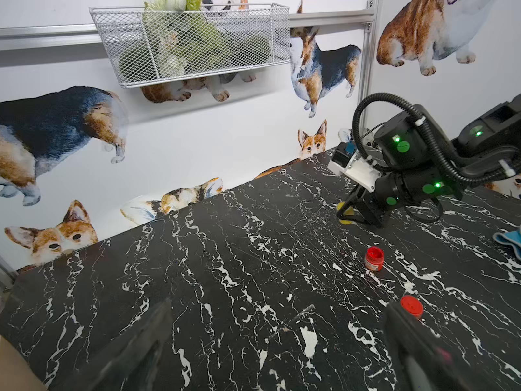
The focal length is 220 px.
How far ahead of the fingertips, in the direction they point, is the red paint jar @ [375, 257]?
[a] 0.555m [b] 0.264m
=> [b]
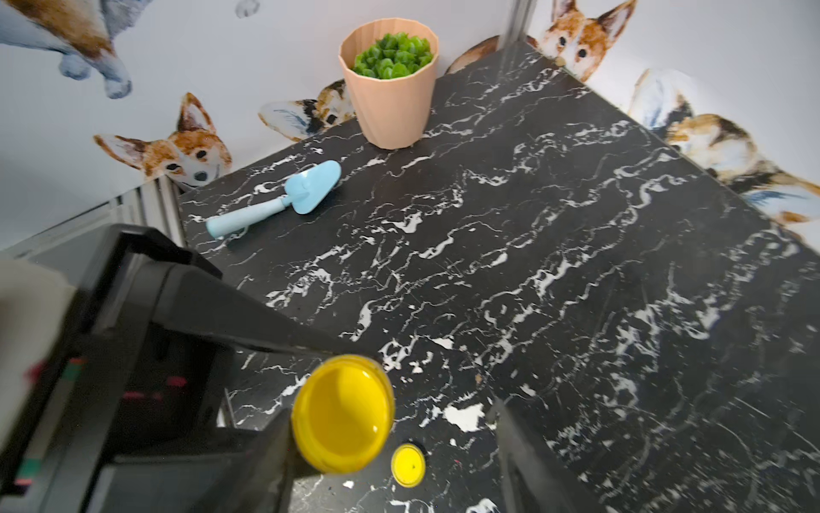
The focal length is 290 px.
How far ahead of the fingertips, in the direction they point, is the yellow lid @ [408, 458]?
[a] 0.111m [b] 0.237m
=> [a]
